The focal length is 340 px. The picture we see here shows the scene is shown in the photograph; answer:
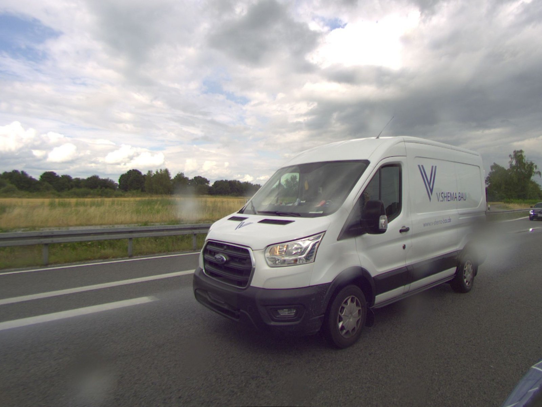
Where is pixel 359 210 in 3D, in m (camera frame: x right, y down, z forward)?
(0.98, 0.07, 3.70)

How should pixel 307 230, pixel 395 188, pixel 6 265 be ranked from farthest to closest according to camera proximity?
1. pixel 6 265
2. pixel 395 188
3. pixel 307 230

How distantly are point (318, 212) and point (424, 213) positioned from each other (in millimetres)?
1676

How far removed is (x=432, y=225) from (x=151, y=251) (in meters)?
8.25

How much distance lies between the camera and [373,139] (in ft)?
15.5

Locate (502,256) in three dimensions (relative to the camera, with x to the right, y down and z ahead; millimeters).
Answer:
(6152, 1362, 8910)

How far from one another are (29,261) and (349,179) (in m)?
8.04

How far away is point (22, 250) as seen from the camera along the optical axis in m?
8.74

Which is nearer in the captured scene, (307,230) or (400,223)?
(307,230)

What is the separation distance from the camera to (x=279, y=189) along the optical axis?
5.17 m

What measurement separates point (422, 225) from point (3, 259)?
10.6 metres

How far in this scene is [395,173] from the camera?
4636 mm

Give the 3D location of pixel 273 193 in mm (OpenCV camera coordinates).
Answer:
(40, -145, 5131)

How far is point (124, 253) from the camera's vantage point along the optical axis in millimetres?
9697

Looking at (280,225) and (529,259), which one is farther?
(529,259)

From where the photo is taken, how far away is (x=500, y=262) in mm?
8087

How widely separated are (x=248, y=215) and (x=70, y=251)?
8398 millimetres

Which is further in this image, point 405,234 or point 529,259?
point 529,259

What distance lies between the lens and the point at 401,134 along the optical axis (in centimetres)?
443

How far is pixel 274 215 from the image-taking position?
13.7ft

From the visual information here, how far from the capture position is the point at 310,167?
199 inches

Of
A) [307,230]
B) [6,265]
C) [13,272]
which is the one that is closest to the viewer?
[307,230]

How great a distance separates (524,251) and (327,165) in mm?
8611
